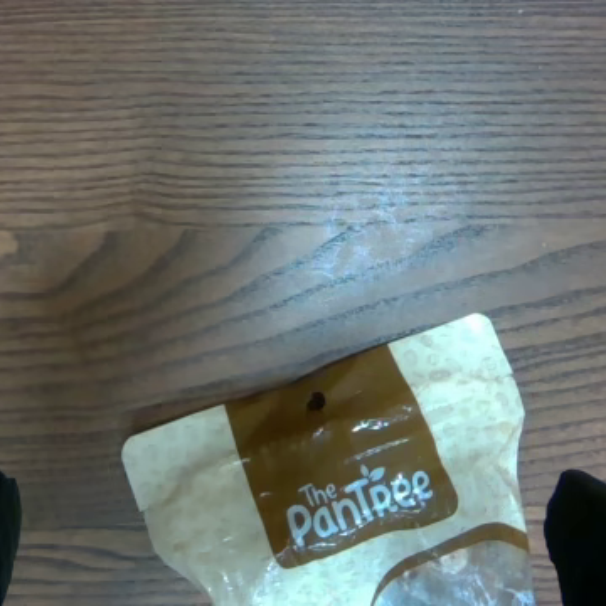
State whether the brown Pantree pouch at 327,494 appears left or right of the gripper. right
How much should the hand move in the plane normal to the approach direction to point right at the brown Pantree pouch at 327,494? 2.1 cm to the right, 7.8 cm down
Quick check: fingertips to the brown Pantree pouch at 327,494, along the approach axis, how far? 7.8 cm
